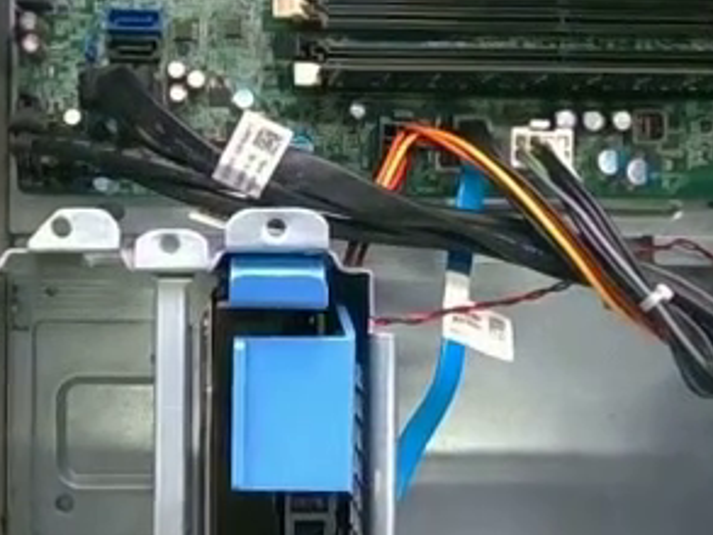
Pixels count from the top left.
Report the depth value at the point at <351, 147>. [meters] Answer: 0.305
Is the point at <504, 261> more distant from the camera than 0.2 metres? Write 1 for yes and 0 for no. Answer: 1
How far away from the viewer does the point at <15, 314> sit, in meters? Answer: 0.307
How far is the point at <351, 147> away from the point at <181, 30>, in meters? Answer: 0.065
